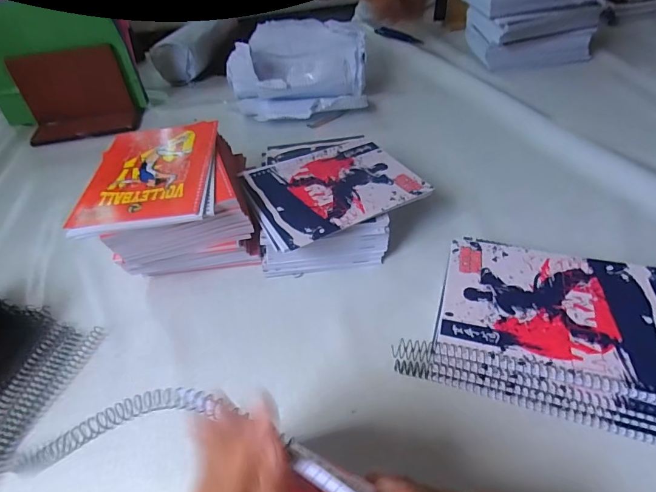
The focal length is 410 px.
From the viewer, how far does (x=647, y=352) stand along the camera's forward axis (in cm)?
36.4

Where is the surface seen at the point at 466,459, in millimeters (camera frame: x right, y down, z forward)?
(122, 190, 367)

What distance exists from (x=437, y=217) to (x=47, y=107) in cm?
76.8

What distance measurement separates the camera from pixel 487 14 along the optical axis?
789mm

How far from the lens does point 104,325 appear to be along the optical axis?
468 mm

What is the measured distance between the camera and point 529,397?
0.367 metres

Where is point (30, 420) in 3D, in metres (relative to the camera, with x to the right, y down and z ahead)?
(-0.295, 0.173, 0.394)

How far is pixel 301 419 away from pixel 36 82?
0.789 metres

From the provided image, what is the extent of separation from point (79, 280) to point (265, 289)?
0.251 meters

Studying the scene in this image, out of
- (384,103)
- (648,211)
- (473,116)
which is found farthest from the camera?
(384,103)

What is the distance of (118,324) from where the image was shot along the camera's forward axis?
467 mm

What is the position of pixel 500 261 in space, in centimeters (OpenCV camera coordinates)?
(18.3, 1.7, 44.5)

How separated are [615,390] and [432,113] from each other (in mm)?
528

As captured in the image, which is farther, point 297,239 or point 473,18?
point 473,18

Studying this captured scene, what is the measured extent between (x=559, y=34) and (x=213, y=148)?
720mm

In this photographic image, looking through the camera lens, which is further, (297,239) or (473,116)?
(473,116)

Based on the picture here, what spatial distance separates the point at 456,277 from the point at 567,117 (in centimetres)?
54.8

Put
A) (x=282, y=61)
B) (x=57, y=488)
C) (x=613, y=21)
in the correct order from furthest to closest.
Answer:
(x=613, y=21), (x=282, y=61), (x=57, y=488)

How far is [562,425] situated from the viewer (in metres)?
0.365

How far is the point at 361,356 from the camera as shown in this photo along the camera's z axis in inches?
16.56

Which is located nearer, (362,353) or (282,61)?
(362,353)

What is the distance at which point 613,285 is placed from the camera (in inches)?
16.44

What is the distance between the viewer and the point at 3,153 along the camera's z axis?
0.751 m
